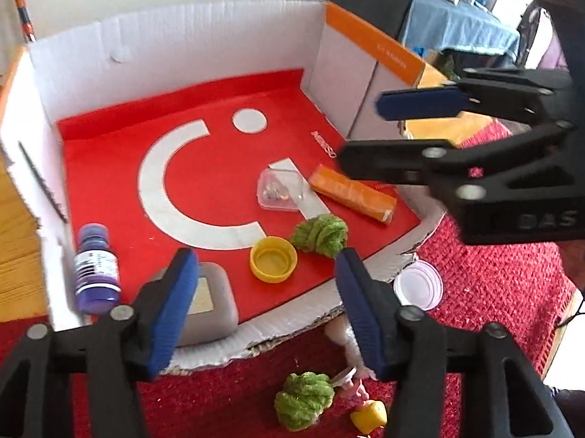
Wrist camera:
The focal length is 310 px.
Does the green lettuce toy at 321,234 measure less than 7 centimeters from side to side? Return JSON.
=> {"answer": true}
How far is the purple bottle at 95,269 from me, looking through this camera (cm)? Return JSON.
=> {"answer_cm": 15.5}
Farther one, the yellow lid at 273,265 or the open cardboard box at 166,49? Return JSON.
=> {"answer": "open cardboard box"}
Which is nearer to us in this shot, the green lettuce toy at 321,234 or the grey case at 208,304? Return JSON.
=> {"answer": "grey case"}
